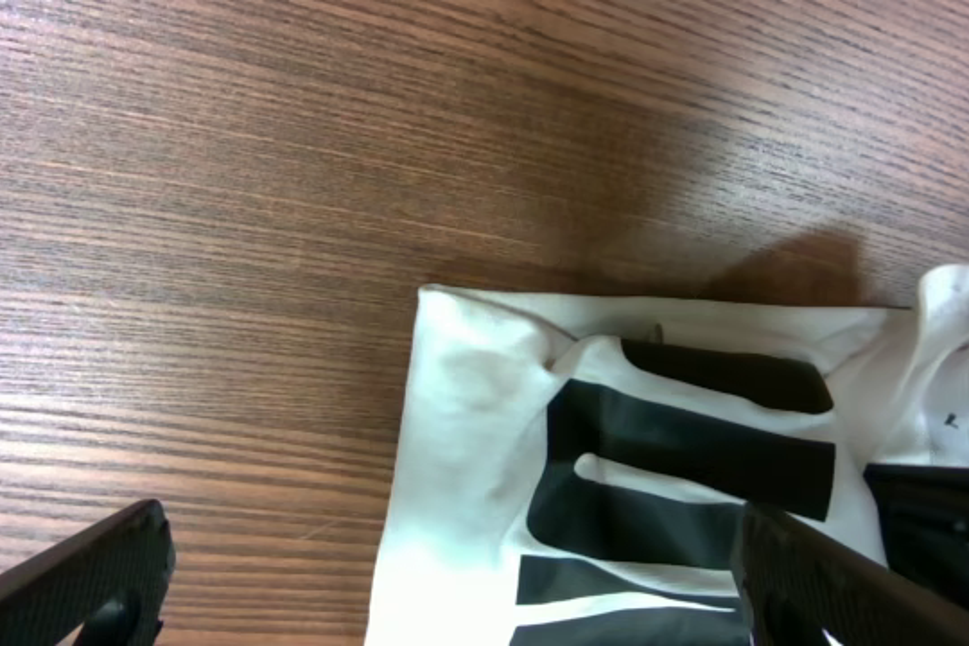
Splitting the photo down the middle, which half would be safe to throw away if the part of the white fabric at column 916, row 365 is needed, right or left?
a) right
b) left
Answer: b) left
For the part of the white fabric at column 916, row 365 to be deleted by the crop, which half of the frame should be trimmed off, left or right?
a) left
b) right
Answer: b) right
